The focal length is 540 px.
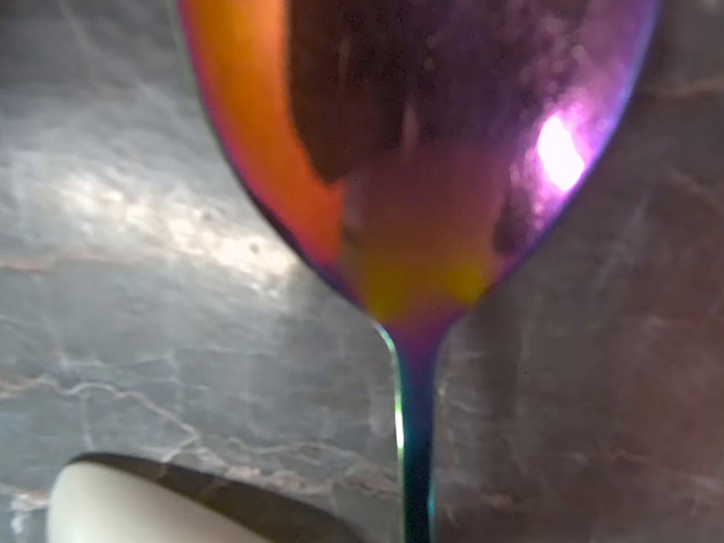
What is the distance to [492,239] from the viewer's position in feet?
0.219

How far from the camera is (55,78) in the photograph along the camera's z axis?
71 mm

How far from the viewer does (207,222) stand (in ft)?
0.249

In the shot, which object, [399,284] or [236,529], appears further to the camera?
[236,529]

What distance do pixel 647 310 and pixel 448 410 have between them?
1.27 inches

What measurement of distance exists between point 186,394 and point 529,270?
0.183 ft

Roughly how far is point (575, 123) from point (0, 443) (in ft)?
0.338

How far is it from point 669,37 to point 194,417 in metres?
0.083

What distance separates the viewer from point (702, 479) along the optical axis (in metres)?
0.082

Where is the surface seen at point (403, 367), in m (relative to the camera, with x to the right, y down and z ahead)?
(0.006, 0.013, 0.075)

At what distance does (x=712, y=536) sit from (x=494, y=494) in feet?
0.131

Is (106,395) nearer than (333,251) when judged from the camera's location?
No

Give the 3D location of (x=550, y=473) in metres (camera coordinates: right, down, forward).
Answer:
(0.032, 0.031, 0.086)

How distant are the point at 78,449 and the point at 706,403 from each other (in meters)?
0.103

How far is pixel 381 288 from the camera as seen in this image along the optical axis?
0.231 ft

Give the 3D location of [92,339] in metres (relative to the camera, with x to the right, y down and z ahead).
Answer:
(-0.040, 0.010, 0.087)

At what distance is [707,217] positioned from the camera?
66 millimetres

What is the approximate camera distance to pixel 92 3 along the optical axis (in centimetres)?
6.7

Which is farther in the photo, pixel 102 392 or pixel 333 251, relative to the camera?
pixel 102 392

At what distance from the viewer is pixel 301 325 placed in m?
0.080

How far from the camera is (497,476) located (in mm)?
87
